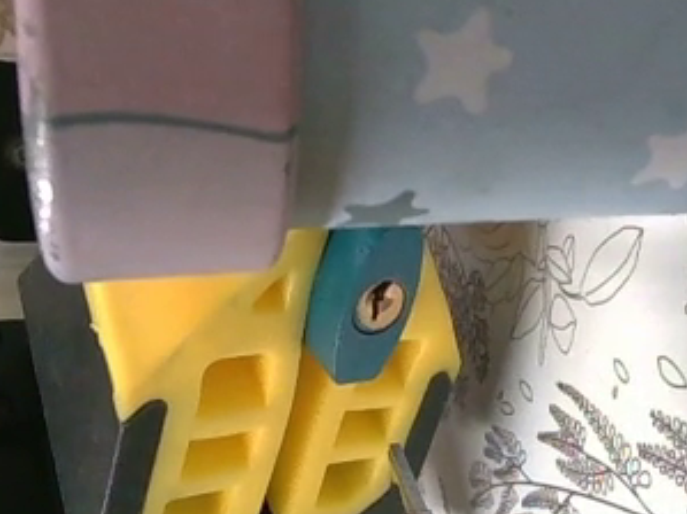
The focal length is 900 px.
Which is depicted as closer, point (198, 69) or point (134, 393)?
point (198, 69)

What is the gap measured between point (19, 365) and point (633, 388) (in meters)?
0.113

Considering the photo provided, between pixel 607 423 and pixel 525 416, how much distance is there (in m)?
0.031

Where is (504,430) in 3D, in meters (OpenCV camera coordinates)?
(0.032, 0.034, 0.175)

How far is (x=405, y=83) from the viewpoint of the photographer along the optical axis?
6.3cm

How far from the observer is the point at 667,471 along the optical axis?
120 mm

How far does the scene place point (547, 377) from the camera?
0.505 feet

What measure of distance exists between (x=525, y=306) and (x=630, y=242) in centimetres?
3.8

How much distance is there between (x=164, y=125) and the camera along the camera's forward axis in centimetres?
6.0

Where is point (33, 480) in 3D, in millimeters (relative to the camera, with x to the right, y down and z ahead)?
(-54, 40, 165)

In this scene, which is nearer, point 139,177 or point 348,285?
point 139,177

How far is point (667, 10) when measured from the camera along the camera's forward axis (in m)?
0.063

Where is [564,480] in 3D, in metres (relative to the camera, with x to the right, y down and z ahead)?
(0.038, 0.038, 0.150)

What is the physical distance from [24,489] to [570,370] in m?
0.097

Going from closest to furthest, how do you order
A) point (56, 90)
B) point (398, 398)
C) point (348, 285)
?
point (56, 90) < point (348, 285) < point (398, 398)

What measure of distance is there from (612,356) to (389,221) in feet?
0.230

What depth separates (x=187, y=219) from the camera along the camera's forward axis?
0.066 metres

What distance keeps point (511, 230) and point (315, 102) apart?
109 millimetres

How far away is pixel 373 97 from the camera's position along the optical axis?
6.3cm

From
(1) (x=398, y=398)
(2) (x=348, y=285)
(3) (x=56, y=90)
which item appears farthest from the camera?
(1) (x=398, y=398)

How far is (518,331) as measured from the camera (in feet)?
0.545

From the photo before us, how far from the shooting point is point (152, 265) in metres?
0.071

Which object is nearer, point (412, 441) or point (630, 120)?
point (630, 120)
